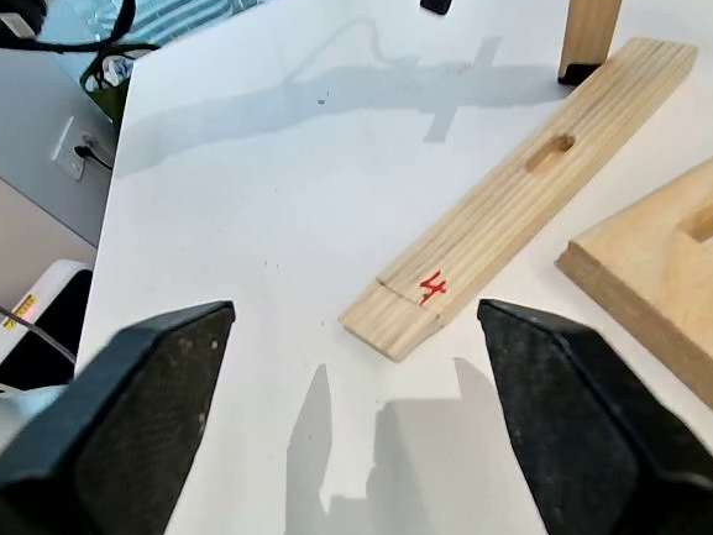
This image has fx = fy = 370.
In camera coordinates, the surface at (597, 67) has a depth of 23 cm.
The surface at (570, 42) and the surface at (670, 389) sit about 20 cm from each other.
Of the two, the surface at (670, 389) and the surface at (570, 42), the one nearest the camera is the surface at (670, 389).
